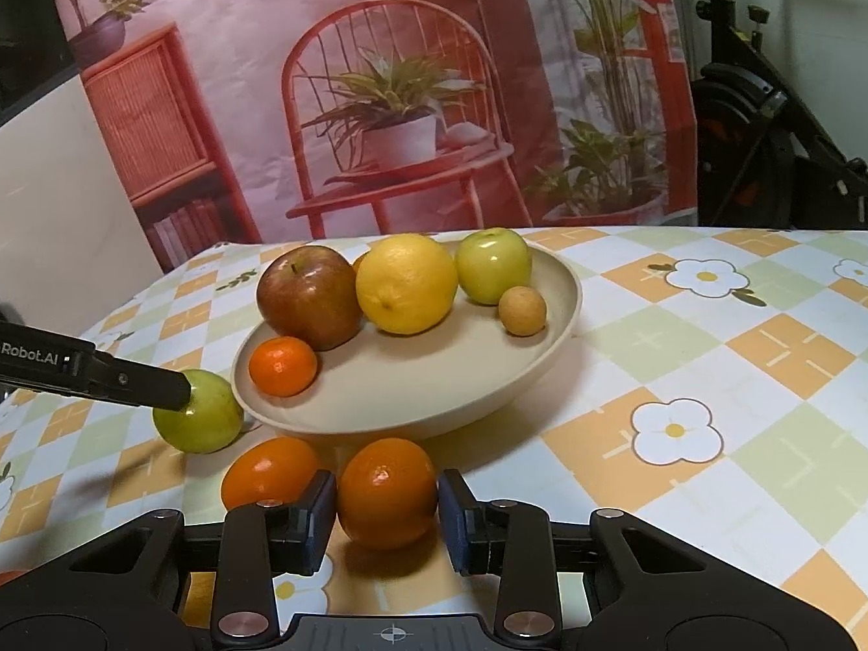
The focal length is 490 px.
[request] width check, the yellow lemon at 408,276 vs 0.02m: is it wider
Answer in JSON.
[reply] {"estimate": true}
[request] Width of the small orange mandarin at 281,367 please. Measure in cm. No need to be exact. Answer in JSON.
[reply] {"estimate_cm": 4}
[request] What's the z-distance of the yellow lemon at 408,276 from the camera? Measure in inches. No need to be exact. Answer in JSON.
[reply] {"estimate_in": 10}
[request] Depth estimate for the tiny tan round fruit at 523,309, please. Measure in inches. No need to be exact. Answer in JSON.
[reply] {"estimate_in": 9}
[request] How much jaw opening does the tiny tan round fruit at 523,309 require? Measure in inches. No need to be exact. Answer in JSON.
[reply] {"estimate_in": 1}
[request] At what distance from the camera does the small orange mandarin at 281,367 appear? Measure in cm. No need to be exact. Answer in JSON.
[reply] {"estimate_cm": 26}
